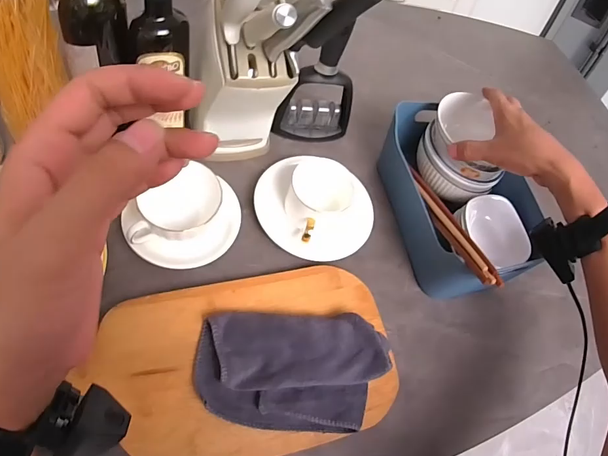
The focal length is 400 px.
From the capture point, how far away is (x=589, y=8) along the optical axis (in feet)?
4.491

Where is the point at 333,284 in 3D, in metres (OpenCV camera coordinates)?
(0.033, 0.061, 0.437)

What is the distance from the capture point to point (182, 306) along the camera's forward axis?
386mm

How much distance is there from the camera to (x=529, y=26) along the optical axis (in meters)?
1.478

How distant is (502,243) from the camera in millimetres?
473

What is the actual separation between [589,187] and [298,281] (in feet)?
1.045

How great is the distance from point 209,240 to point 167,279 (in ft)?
0.204

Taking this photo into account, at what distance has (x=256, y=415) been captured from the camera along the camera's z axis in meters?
0.340

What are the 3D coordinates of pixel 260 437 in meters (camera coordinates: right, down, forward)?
(-0.035, 0.195, 0.337)

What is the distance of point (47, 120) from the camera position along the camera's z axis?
0.138 m

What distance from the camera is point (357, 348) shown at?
0.372 meters

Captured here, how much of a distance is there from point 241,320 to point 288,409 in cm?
9.6

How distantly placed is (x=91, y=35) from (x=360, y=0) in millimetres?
263

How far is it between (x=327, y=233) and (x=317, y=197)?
42mm

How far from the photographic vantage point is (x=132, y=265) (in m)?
0.401

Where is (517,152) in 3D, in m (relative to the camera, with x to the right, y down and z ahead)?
(0.222, -0.075, 0.370)

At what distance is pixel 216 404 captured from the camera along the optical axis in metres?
0.339

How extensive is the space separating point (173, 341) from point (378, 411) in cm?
21.8
